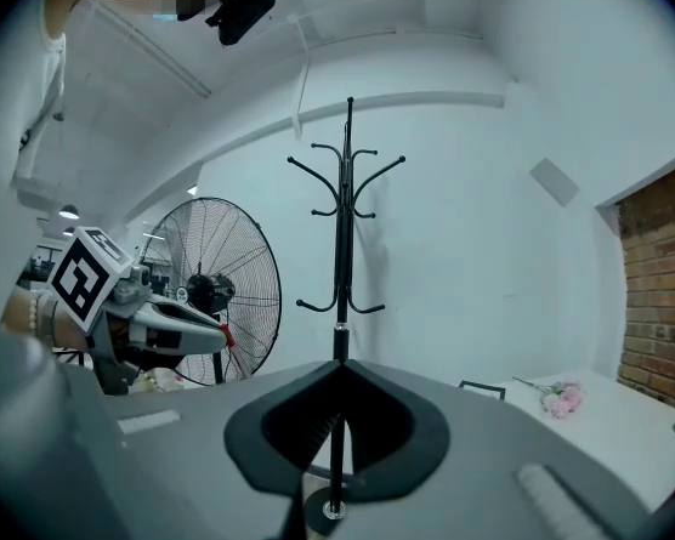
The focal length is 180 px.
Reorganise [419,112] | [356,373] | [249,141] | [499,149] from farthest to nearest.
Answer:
[249,141], [419,112], [499,149], [356,373]

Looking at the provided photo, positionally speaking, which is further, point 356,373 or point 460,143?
point 460,143

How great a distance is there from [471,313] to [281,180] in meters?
1.110

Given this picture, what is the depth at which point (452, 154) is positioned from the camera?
66.0 cm

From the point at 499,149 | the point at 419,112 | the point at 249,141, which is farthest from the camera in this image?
the point at 249,141

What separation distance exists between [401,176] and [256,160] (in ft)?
2.965

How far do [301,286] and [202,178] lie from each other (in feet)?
4.399

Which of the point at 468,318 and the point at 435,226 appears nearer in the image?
the point at 468,318

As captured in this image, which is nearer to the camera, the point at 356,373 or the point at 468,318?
the point at 356,373

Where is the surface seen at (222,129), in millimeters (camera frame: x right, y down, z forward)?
(-990, -1196, 1199)

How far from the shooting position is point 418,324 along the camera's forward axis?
647 millimetres

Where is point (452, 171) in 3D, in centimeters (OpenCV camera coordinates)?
(49.3, -43.0, 65.6)

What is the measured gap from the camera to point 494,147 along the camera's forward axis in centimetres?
59.0

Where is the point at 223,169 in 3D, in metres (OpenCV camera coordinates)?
(-0.847, -0.744, 1.149)

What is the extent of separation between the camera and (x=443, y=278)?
2.081 feet

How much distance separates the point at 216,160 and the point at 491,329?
2.021m

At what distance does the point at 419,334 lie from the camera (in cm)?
64.0

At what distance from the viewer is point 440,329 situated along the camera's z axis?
0.615 metres

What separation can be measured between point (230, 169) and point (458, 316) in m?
1.604

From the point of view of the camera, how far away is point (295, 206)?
0.883 meters

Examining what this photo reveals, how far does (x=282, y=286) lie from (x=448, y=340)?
752 millimetres

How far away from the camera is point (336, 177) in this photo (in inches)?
32.50

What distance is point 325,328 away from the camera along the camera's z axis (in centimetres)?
76.4
